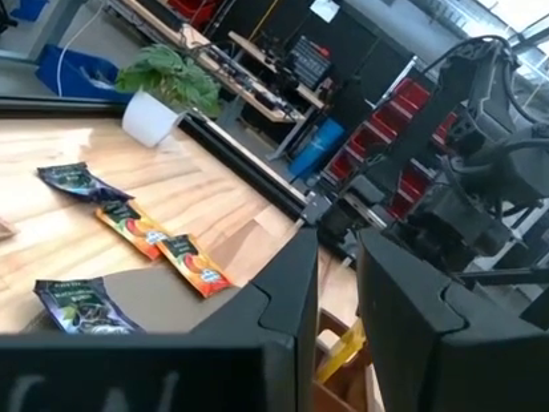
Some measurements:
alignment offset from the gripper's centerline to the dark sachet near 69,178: left: 24.0 cm and down: 9.2 cm
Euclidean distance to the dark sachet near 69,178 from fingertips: 39.8 cm
